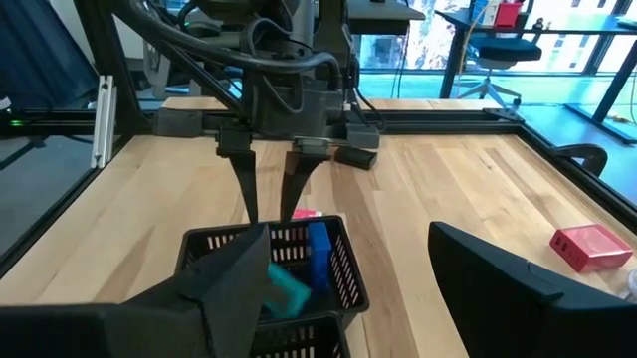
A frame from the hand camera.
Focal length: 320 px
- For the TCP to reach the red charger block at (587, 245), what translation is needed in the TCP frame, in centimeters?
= 27.3 to the right, 13.2 down, 20.2 forward
